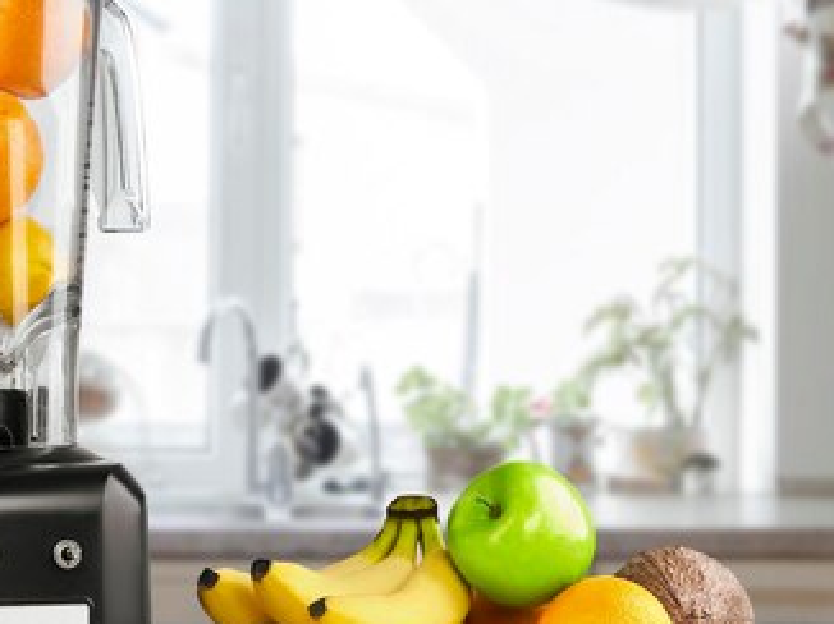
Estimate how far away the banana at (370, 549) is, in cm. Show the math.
Endpoints: (333, 577), (402, 520)
True span: about 6.1 cm
Span in the image = sqrt((402 - 333)^2 + (577 - 520)^2) = 89 px
Focal length: about 2150 px
Depth = focal length * true span / span in the image = 2150 * 6.1 / 89 = 147.4 cm
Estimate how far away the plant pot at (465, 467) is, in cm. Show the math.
Endpoints: (426, 460), (504, 458)
True span: about 13.8 cm
Span in the image = sqrt((504 - 426)^2 + (460 - 458)^2) = 78 px
Depth = focal length * true span / span in the image = 2150 * 13.8 / 78 = 380.4 cm
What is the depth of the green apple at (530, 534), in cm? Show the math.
Endpoints: (443, 534), (596, 534)
True span: about 9.8 cm
Span in the image = 596 - 443 = 153 px
Depth = focal length * true span / span in the image = 2150 * 9.8 / 153 = 137.7 cm
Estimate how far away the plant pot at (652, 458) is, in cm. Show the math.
Endpoints: (615, 454), (706, 454)
True span: about 16.2 cm
Span in the image = 706 - 615 = 91 px
Depth = focal length * true span / span in the image = 2150 * 16.2 / 91 = 382.7 cm
